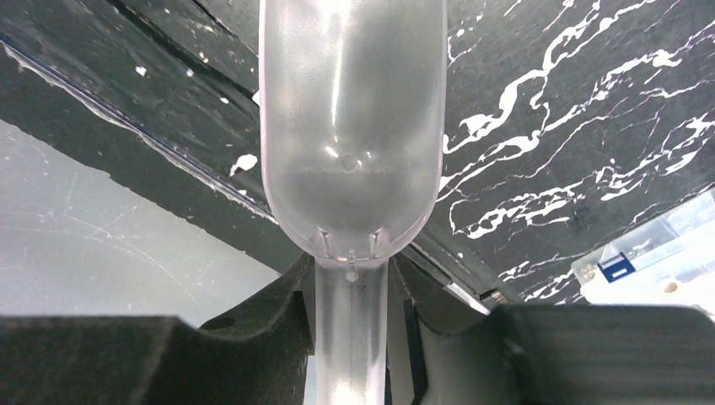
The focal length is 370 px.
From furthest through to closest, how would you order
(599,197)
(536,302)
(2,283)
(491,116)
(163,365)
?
(536,302) → (2,283) → (599,197) → (491,116) → (163,365)

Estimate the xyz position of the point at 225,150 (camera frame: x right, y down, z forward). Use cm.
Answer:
(-10.1, -4.2, 27.7)

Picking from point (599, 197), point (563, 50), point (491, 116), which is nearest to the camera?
point (563, 50)

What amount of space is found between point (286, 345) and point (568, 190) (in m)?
0.33

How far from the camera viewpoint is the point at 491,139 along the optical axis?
0.937 ft

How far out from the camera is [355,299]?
4.52 inches

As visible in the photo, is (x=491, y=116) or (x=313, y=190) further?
(x=491, y=116)

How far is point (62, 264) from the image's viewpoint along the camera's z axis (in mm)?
346

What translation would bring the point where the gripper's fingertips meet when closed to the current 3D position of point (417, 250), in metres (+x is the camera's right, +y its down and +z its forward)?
(0.063, 0.026, 0.226)

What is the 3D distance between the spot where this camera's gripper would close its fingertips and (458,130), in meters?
0.17

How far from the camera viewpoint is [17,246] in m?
0.33

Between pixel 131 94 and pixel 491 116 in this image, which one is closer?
pixel 131 94

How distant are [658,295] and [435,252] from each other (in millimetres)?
227

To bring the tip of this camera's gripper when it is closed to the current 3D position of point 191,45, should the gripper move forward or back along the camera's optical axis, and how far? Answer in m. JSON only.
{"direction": "forward", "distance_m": 0.079}

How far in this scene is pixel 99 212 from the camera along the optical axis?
305 mm

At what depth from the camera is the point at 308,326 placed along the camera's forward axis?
9.5 cm

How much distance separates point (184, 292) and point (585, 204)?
1.360 feet

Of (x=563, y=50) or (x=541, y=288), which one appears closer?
(x=563, y=50)

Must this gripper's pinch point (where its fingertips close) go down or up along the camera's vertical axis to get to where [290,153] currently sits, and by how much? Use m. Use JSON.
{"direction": "up", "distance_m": 0.035}

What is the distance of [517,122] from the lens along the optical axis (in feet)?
0.91

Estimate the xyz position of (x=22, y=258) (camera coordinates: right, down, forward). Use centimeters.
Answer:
(-31.2, 4.9, 33.6)

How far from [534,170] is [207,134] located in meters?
0.27

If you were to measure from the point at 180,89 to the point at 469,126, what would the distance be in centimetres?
20.6

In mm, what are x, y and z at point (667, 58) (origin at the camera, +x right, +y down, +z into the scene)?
(213, -102, 249)

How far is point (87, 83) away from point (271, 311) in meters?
0.24

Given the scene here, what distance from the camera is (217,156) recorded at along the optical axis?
0.28 m

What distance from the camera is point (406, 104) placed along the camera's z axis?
0.371 feet
